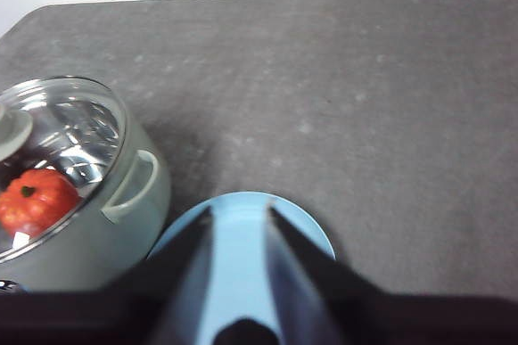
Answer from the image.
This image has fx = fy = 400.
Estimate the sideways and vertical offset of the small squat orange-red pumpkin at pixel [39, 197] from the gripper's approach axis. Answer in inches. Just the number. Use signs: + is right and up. -8.0, -5.2
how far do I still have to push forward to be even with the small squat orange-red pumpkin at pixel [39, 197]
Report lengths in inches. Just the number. 9.7
